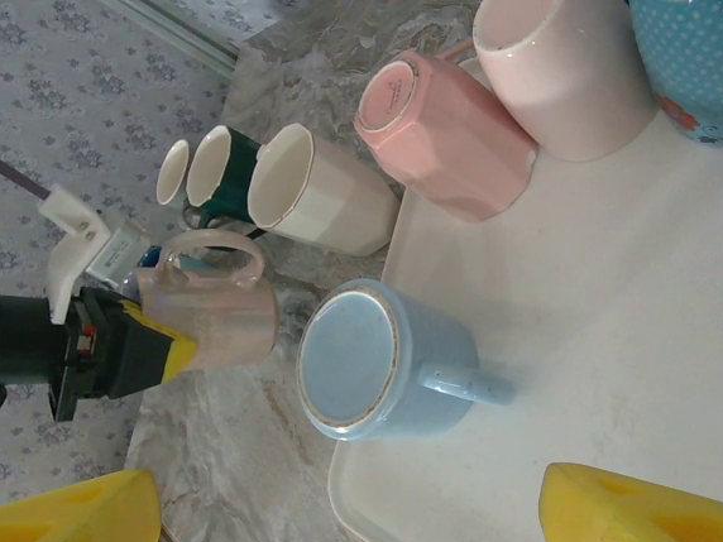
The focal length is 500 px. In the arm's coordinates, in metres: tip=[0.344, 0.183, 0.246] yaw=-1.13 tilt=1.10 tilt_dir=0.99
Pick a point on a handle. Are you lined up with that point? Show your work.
Handle: pixel (461, 382)
Spot straight below the gripper: (685, 503)
Offset right in the picture ≈ -0.073 m
Offset up in the picture ≈ 0.064 m
Picture right, in the arm's axes = (cos(yaw), sin(yaw)) = (cos(-1.13), sin(-1.13)) = (0.427, -0.904)
Picture up, in the arm's axes = (-sin(yaw), cos(yaw)) = (0.904, 0.427)
Move = offset right × picture right + offset up × picture up = -0.073 × (0.427, -0.904) + 0.064 × (0.904, 0.427) = (0.027, 0.093) m
New position = tip + move = (0.344, 0.183) + (0.027, 0.093) = (0.371, 0.276) m
Length of the move = √(0.027² + 0.093²) = 0.097 m
Lined up (within 0.02 m)? 0.097 ≥ 0.02, so no
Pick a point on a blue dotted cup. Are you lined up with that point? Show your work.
Blue dotted cup: pixel (692, 41)
Spot straight below the gripper: (685, 503)
Offset right in the picture ≈ 0.071 m
Offset up in the picture ≈ 0.174 m
Picture right, in the arm's axes = (cos(yaw), sin(yaw)) = (cos(-1.13), sin(-1.13)) = (0.427, -0.904)
Picture up, in the arm's axes = (-sin(yaw), cos(yaw)) = (0.904, 0.427)
Move = offset right × picture right + offset up × picture up = 0.071 × (0.427, -0.904) + 0.174 × (0.904, 0.427) = (0.188, 0.010) m
New position = tip + move = (0.344, 0.183) + (0.188, 0.010) = (0.532, 0.193) m
Length of the move = √(0.188² + 0.010²) = 0.188 m
Lined up (within 0.02 m)? 0.188 ≥ 0.02, so no
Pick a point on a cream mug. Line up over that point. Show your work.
Cream mug: pixel (225, 310)
Spot straight below the gripper: (685, 503)
Offset right in the picture ≈ -0.262 m
Offset up in the picture ≈ 0.158 m
Picture right, in the arm's axes = (cos(yaw), sin(yaw)) = (cos(-1.13), sin(-1.13)) = (0.427, -0.904)
Picture up, in the arm's axes = (-sin(yaw), cos(yaw)) = (0.904, 0.427)
Move = offset right × picture right + offset up × picture up = -0.262 × (0.427, -0.904) + 0.158 × (0.904, 0.427) = (0.031, 0.304) m
New position = tip + move = (0.344, 0.183) + (0.031, 0.304) = (0.375, 0.487) m
Length of the move = √(0.031² + 0.304²) = 0.306 m
Lined up to begin with (within 0.02 m)? 0.306 ≥ 0.02, so no
